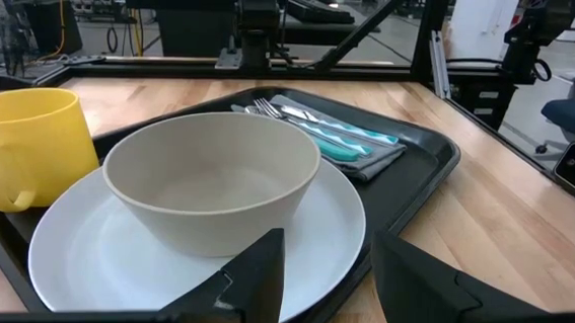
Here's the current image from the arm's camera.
- the tray @ 428,161 z distance from camera: 16 inches
